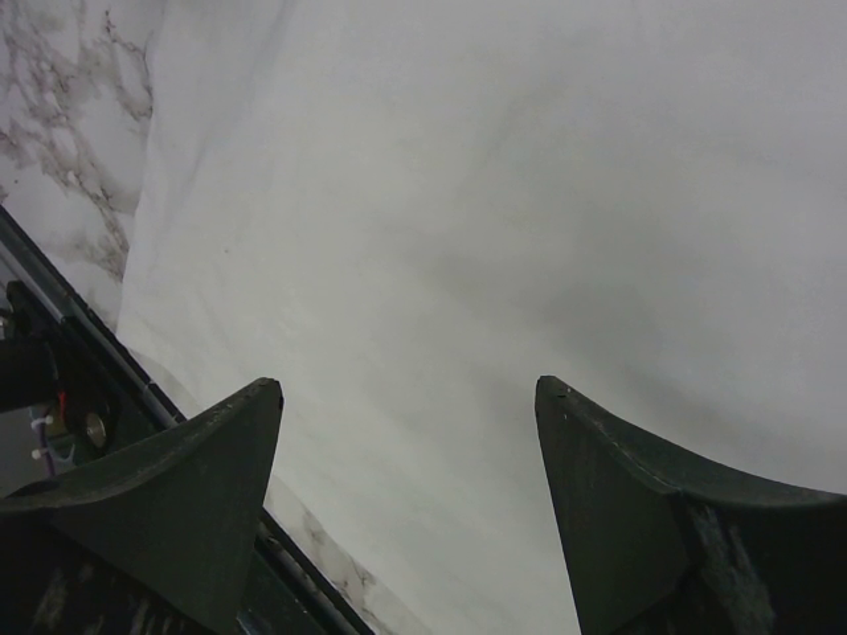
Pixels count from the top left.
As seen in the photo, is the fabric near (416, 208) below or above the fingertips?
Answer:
above
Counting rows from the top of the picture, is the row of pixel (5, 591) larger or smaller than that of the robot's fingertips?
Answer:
larger
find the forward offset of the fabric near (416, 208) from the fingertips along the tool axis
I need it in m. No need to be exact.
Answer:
0.11 metres
